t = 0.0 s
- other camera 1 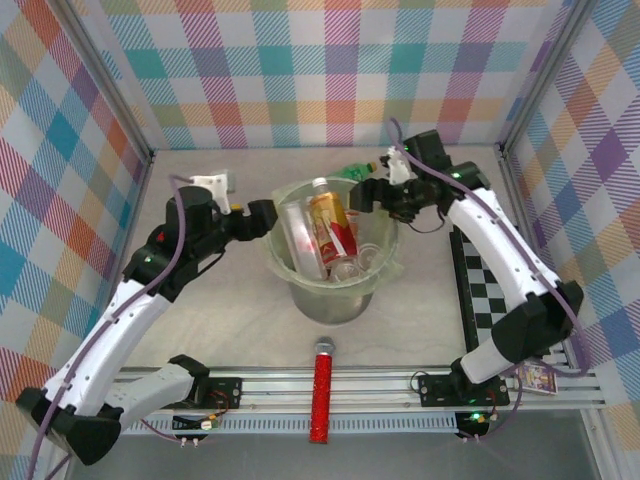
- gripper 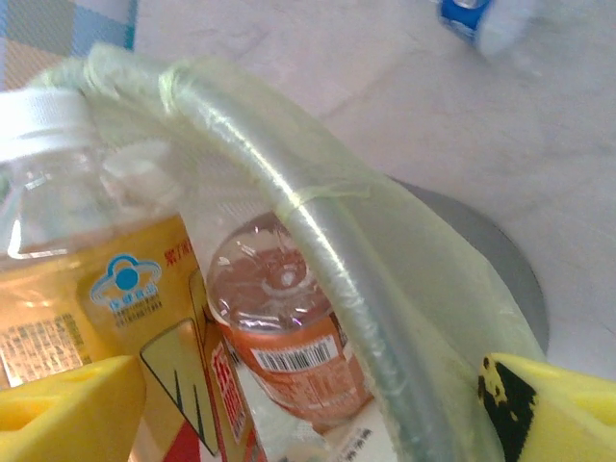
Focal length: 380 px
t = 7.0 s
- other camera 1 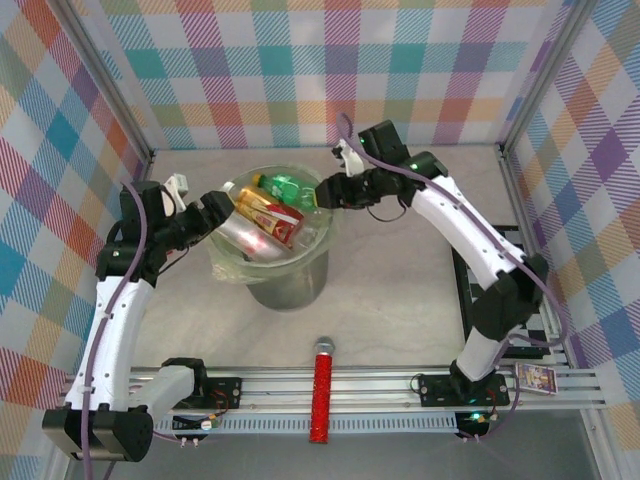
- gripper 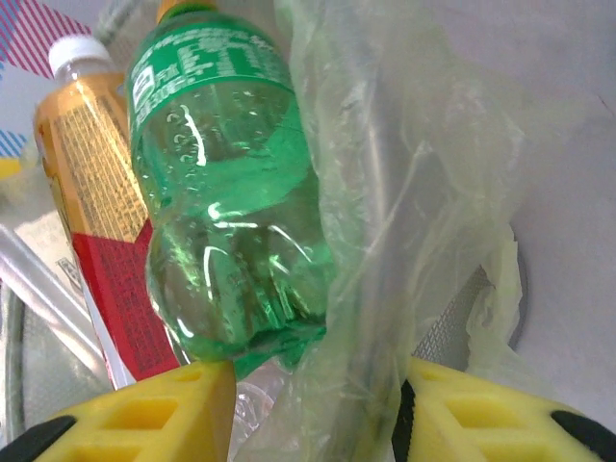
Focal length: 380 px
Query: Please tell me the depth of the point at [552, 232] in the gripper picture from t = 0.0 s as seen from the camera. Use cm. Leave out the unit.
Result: 27.6
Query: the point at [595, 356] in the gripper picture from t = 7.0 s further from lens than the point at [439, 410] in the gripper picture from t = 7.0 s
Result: yes
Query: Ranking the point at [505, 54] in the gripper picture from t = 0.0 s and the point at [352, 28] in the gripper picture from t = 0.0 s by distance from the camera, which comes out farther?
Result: point at [352, 28] in the gripper picture from t = 0.0 s
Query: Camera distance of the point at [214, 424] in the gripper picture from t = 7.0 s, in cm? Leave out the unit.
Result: 7.5
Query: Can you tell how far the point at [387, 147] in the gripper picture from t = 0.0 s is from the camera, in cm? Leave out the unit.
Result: 35.6
